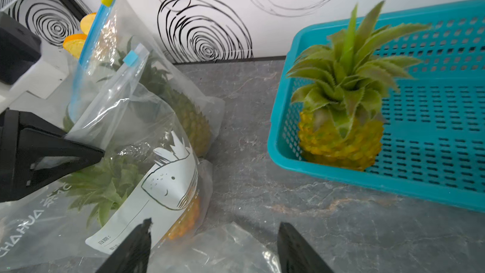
Which gripper-frame move puts the fingers right at the blue strip at (103, 13)? Left: 13.8 cm / up: 8.6 cm / forward: 20.9 cm
Which gripper-frame move puts the fingers right at the pineapple at (351, 76)? Right: 12.5 cm / up: 3.8 cm / forward: 11.8 cm
Is the teal basket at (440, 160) still farther away than 30 cm along the line the tool tip is pointing? (Y/N) N
By how much, and which way, is the teal basket off to the side of the gripper? Right: 30.4 cm
